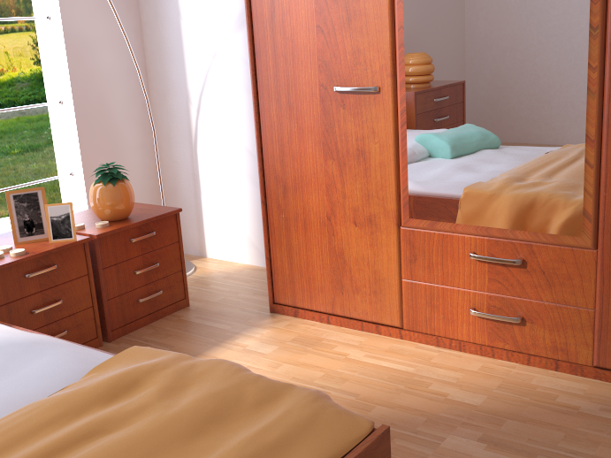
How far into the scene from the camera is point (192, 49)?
3722 millimetres

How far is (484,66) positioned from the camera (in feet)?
7.89

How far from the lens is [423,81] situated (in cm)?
254

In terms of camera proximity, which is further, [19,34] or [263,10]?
[19,34]

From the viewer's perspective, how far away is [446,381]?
2502 mm

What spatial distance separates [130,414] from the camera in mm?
1717

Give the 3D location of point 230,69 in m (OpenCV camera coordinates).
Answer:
(-0.34, -0.73, 3.61)

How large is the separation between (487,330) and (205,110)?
1817 mm

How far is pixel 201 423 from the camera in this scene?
1.67 m

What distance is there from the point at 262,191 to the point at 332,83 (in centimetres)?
55

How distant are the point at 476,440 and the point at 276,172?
51.6 inches

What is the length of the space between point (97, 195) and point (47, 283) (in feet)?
1.39

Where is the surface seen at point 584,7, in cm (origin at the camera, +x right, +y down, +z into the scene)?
(78, -62, 219)

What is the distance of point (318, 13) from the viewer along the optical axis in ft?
8.91

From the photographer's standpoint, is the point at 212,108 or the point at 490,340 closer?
the point at 490,340

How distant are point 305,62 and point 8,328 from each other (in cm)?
133

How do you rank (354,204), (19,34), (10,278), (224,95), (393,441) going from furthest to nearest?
(19,34)
(224,95)
(354,204)
(10,278)
(393,441)

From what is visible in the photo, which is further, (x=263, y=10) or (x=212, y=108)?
(x=212, y=108)

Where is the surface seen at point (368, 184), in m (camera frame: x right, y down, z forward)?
(0.22, -0.16, 2.77)

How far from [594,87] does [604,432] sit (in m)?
0.97

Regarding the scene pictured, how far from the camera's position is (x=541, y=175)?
2.38 meters

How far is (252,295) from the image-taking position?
341cm

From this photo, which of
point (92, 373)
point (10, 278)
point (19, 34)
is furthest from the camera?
point (19, 34)
